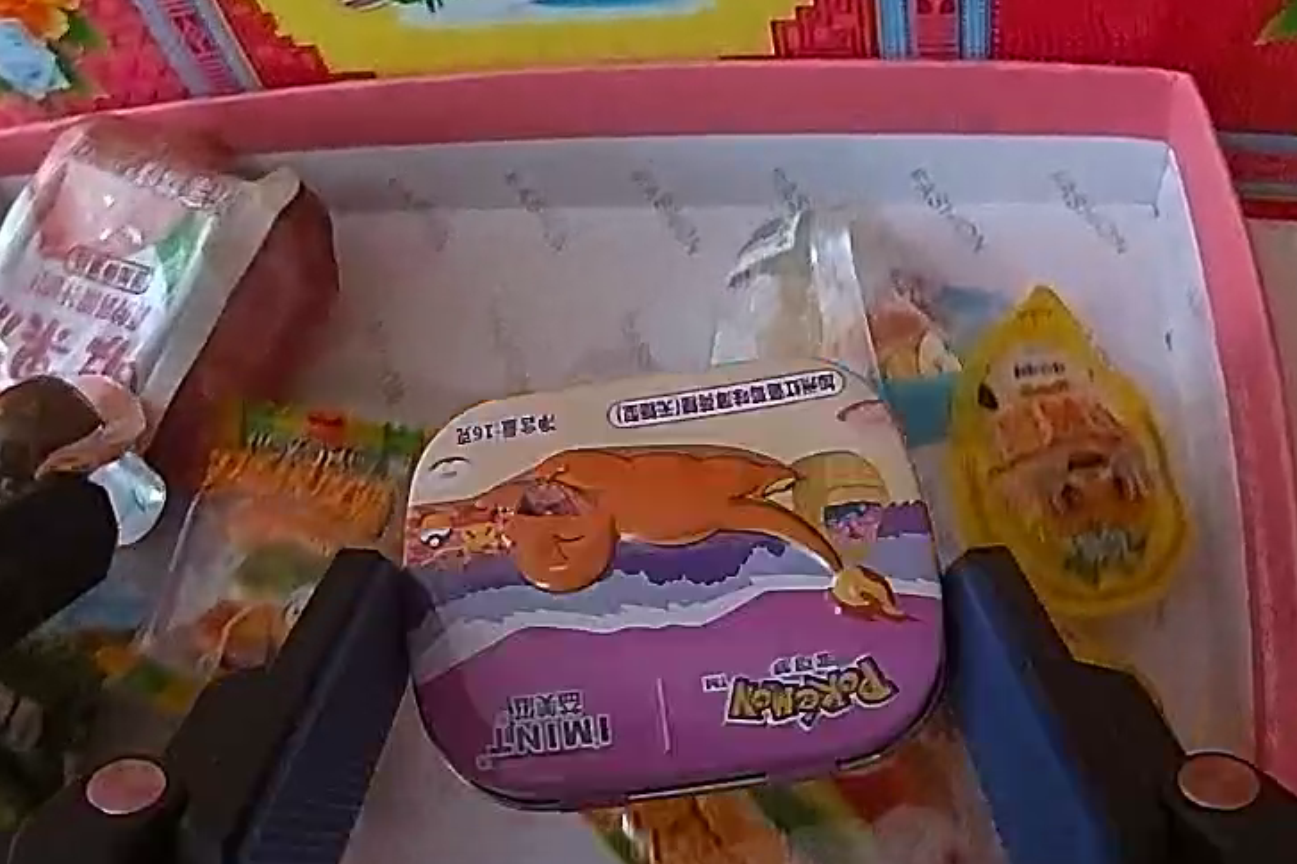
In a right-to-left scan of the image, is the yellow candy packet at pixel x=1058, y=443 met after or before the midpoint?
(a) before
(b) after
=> a
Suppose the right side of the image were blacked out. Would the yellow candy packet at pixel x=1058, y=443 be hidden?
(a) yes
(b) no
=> a
